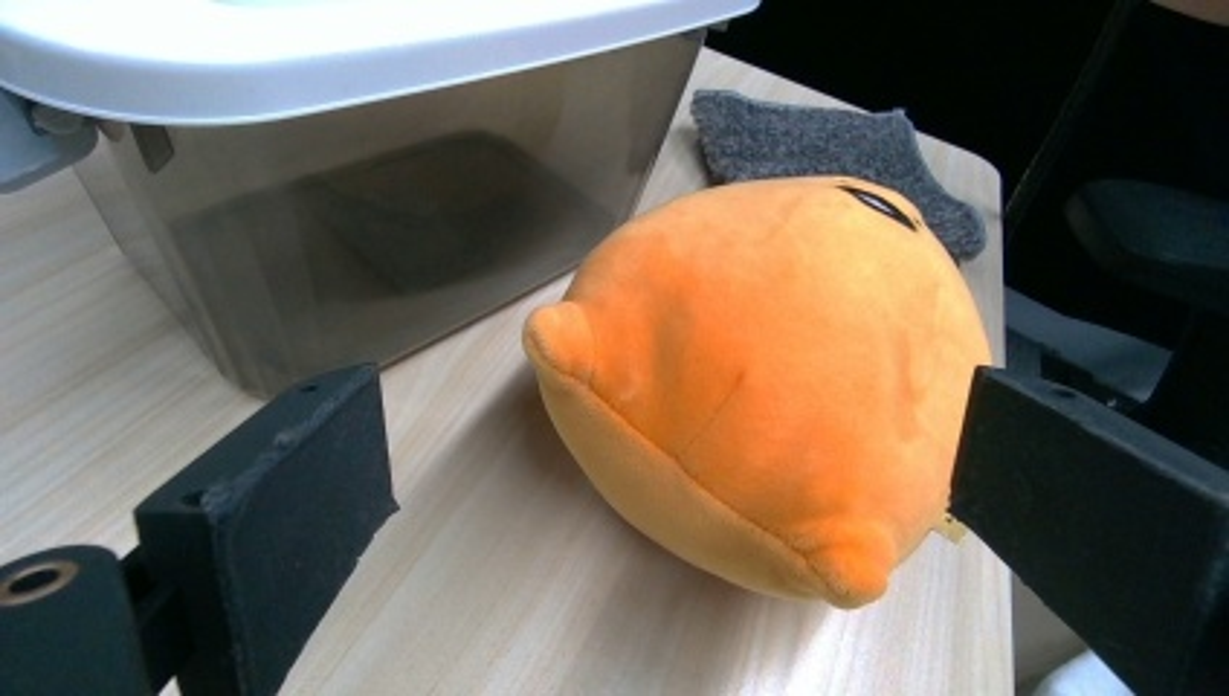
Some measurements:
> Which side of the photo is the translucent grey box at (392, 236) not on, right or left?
right
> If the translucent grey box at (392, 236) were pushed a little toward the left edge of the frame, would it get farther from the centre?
yes
